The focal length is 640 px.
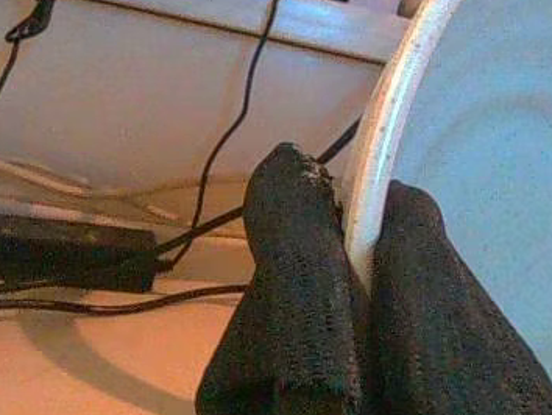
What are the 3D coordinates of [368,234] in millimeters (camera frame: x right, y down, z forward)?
(12, 4, 79)

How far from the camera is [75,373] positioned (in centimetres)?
35.8

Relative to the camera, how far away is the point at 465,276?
7.3cm

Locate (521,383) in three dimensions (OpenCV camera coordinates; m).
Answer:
(0.024, 0.017, 0.062)

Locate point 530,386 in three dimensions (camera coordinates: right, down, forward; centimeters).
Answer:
(2.5, 1.8, 6.2)

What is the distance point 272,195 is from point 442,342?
0.031 metres

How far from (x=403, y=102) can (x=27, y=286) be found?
1.304 feet

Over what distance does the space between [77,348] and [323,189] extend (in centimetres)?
33.1

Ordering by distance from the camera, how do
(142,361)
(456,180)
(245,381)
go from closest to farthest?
(245,381) < (456,180) < (142,361)

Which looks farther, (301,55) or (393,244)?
(301,55)

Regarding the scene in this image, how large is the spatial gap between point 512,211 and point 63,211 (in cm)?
40.6

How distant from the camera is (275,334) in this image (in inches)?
2.53

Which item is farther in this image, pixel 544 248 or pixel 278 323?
pixel 544 248

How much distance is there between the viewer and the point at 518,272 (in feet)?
0.507

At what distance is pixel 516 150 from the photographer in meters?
0.146

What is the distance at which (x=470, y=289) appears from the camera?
0.071m

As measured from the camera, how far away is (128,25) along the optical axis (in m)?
0.470

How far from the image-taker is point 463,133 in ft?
0.447

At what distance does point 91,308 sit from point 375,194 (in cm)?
38.0

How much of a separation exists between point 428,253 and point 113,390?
0.309 meters

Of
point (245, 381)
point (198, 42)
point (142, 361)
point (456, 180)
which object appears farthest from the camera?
point (198, 42)

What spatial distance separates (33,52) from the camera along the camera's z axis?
1.530 ft
